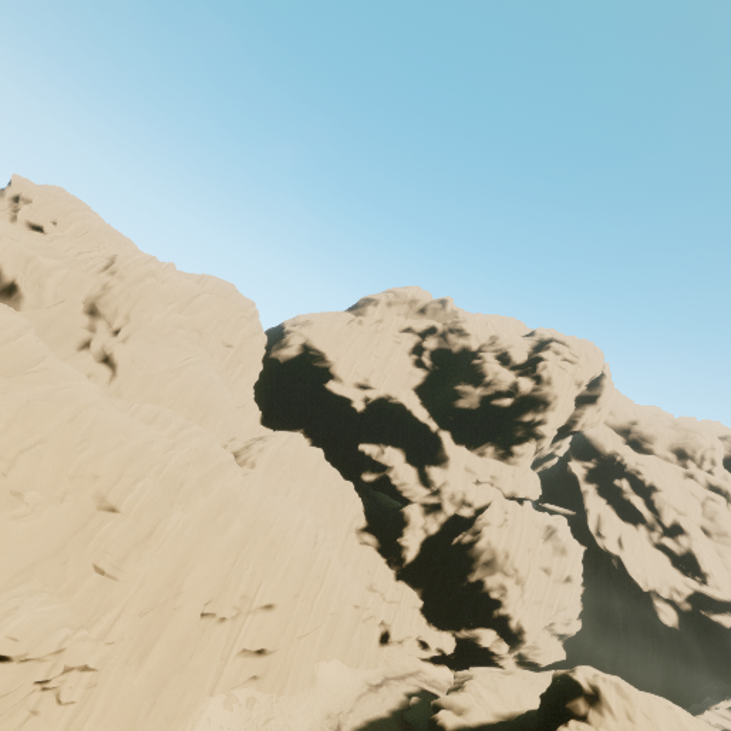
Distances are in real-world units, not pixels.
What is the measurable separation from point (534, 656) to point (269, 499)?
3339 cm

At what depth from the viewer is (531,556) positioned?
44.0 meters

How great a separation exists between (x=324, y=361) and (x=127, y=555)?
3578 cm

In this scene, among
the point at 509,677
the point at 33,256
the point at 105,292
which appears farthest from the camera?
the point at 105,292

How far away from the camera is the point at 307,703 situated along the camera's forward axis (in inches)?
1077

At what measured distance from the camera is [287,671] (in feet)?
91.0

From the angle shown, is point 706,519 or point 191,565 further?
point 706,519

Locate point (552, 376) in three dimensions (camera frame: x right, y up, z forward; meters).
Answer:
(20.44, -1.36, 49.73)

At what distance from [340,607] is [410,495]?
47.4ft

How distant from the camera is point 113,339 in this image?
1378 inches

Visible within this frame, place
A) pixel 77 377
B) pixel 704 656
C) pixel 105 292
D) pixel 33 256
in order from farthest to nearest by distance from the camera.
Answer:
pixel 704 656 → pixel 105 292 → pixel 33 256 → pixel 77 377

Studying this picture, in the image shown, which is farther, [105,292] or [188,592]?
[105,292]

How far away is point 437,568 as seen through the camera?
4243cm

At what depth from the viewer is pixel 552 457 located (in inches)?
2468

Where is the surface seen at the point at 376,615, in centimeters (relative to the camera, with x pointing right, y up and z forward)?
(94, -2167, 3769)

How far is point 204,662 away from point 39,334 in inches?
1002

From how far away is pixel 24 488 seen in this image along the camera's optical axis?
60.5 feet

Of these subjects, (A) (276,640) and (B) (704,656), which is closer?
(A) (276,640)

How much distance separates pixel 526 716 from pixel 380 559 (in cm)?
2264

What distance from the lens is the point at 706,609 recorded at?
148ft

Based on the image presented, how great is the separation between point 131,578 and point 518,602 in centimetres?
3711

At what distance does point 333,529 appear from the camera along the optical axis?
132ft

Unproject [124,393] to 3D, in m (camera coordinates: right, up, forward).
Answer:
(-17.02, -2.09, 32.10)
